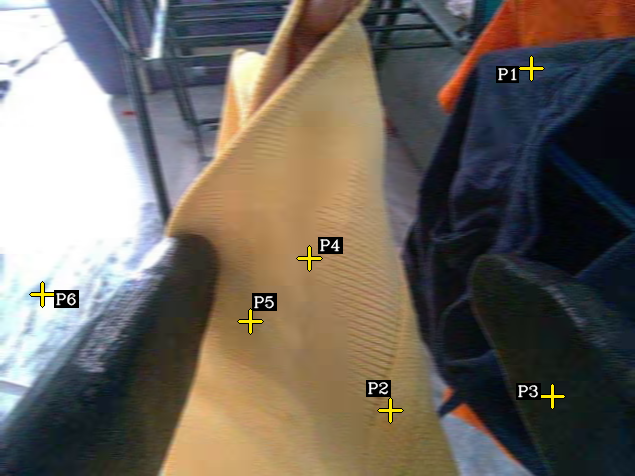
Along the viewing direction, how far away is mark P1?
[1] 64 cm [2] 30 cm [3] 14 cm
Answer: 2
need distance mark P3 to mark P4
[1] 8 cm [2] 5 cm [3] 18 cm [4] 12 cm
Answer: 2
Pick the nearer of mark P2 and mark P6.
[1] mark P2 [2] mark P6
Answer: 1
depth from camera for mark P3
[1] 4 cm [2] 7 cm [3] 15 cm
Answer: 2
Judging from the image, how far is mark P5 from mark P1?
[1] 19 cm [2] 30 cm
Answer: 2
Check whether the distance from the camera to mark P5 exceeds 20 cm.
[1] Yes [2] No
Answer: 2
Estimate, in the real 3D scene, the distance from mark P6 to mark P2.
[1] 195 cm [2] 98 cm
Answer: 2
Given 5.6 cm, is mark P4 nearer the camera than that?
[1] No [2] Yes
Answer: 1
